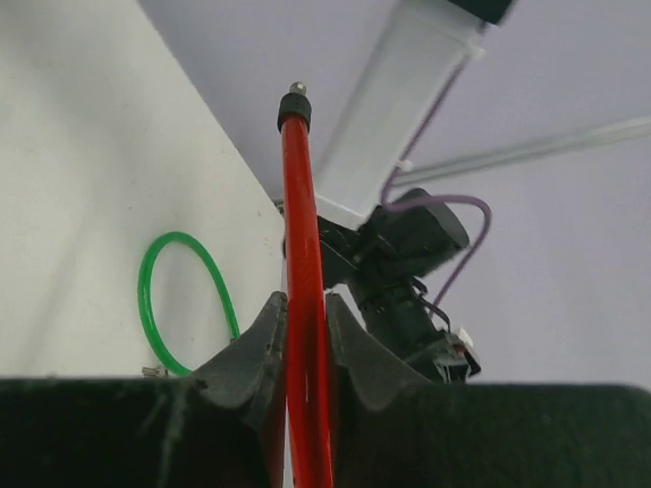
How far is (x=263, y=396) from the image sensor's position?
6.7cm

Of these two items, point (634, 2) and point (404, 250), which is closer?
point (404, 250)

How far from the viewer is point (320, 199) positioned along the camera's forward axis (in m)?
0.352

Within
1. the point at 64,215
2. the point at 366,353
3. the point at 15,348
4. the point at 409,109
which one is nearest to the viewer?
the point at 366,353

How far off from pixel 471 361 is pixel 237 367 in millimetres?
383

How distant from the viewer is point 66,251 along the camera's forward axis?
1.334 ft

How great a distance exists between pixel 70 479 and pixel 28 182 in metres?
0.437

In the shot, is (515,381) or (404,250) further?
(515,381)

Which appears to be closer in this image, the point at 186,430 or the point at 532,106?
the point at 186,430

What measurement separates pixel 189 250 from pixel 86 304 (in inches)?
7.95

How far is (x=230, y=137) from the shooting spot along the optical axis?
2.946ft

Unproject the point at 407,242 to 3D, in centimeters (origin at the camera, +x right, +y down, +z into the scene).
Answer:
(7.2, -0.1, 38.8)

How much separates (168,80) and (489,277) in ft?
2.056

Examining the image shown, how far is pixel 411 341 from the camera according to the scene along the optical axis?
0.377 meters

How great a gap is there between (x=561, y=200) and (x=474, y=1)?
0.681 metres

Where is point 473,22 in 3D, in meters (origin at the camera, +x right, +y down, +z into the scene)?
(0.089, -0.134, 0.270)

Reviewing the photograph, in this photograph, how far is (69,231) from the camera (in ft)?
1.363

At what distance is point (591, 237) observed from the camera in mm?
781

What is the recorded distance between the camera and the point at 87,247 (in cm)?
43.3

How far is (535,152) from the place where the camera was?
893mm

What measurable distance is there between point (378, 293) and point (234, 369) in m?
0.330

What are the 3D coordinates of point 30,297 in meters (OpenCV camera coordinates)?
(-0.250, 0.045, 0.362)

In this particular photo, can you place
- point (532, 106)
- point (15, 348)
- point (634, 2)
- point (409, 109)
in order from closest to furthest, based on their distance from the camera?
point (409, 109)
point (15, 348)
point (634, 2)
point (532, 106)
